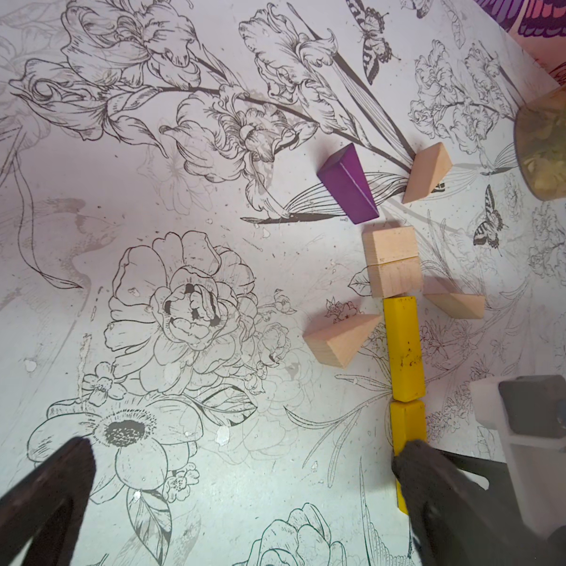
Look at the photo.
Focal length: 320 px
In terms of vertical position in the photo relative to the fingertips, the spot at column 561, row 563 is further down.
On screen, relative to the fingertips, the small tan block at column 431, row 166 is higher.
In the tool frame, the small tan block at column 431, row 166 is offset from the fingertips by 188 millimeters right, 36 millimeters up and 277 millimeters forward.
